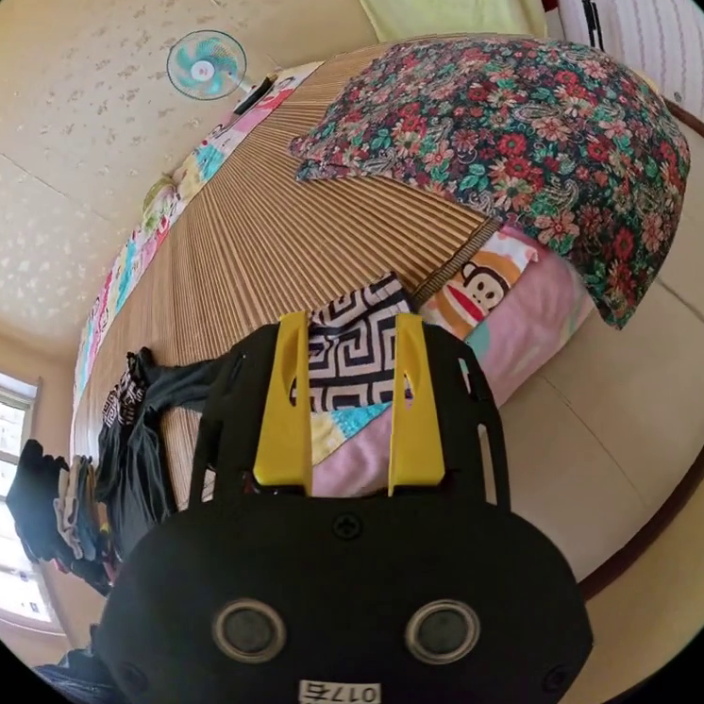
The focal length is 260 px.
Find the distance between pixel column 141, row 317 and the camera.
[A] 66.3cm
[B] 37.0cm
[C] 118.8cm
A
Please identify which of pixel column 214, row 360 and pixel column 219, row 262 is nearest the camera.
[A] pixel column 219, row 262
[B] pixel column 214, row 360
B
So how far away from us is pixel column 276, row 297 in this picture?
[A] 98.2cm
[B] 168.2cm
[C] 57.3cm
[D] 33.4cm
D
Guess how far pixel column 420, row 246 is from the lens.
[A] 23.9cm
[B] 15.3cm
A
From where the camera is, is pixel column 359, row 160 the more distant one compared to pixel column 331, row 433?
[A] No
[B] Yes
B
